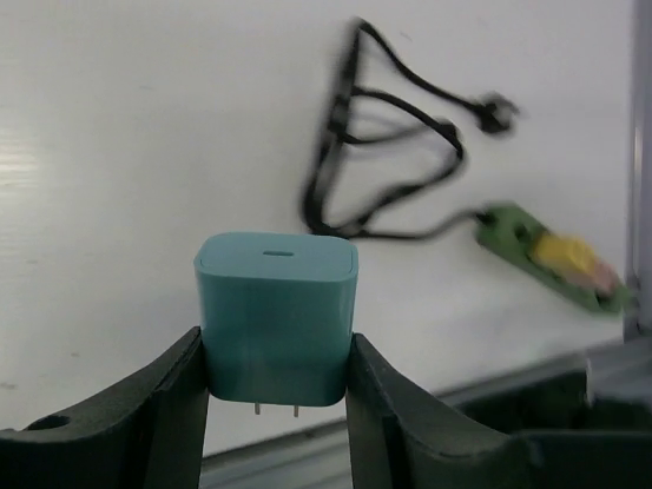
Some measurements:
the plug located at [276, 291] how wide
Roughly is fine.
Measured across, the plug located at [276, 291] comes to 40mm.
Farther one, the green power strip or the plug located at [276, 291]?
As for the green power strip and the plug located at [276, 291], the farther away is the green power strip.
